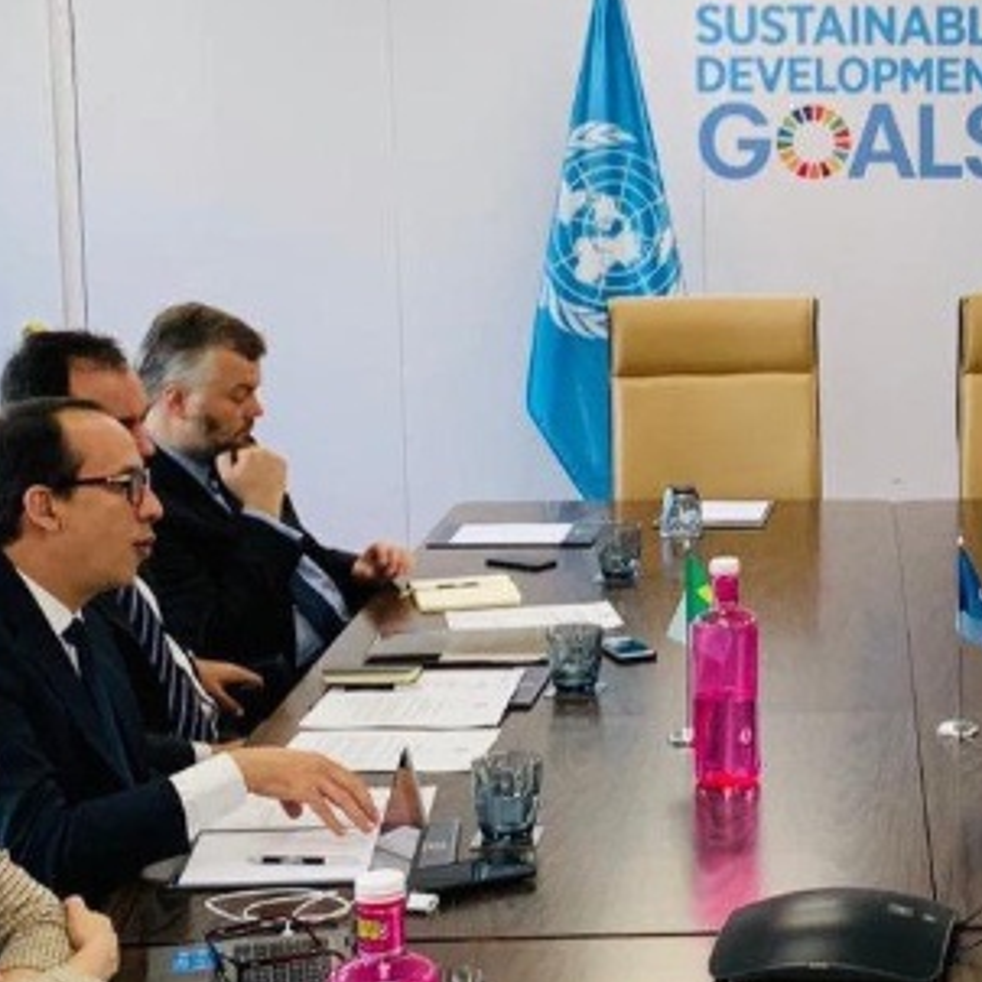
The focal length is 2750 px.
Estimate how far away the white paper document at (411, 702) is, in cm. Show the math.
Edges: (314, 703), (511, 701)
Physical size ≈ 28.3 cm
Size in the image = √((511 − 314)² + (703 − 701)²) = 197 px
Depth = focal length × physical size ÷ size in the image = 2750 × 28.3 ÷ 197 = 395.1 cm
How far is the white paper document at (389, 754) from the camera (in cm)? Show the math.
Edges: (290, 744), (497, 743)
Physical size ≈ 27.8 cm
Size in the image = √((497 − 290)² + (744 − 743)²) = 207 px
Depth = focal length × physical size ÷ size in the image = 2750 × 27.8 ÷ 207 = 369.3 cm
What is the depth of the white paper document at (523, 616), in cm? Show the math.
Edges: (444, 618), (620, 615)
Physical size ≈ 29.6 cm
Size in the image = √((620 − 444)² + (618 − 615)²) = 176 px
Depth = focal length × physical size ÷ size in the image = 2750 × 29.6 ÷ 176 = 462.5 cm
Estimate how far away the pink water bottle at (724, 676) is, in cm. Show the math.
Edges: (724, 556), (724, 796)
Physical size ≈ 29.7 cm
Size in the image = 796 − 556 = 240 px
Depth = focal length × physical size ÷ size in the image = 2750 × 29.7 ÷ 240 = 340.3 cm
